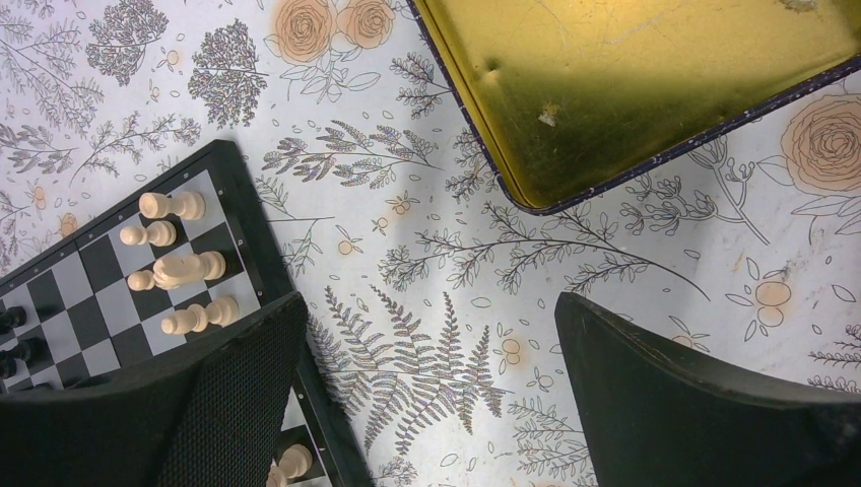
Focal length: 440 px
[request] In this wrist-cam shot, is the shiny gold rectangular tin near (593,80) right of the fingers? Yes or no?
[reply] Yes
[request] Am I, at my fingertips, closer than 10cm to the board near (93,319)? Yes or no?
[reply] No
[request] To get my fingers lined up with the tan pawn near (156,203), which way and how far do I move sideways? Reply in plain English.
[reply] Should be 14.7cm to the left.
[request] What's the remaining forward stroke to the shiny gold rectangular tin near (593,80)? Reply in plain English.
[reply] Looks like 10.4cm.
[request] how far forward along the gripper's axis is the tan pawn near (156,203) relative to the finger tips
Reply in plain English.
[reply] That'd be 8.5cm.
